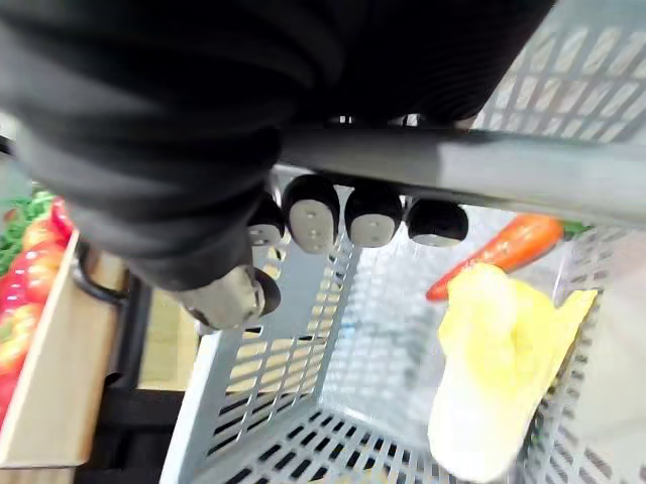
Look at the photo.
Input: I'm checking: the handle @ (506, 173) further than 2 inches from the camera? Yes or no?
Output: yes
Input: Does point (447, 263) appear closer to the camera than point (390, 210) in this picture? Yes or no?
Output: no
Input: Report the point-to-point distance between the handle @ (506, 173) and point (447, 263). Use inches. Roughly is fine.
Output: 10 inches
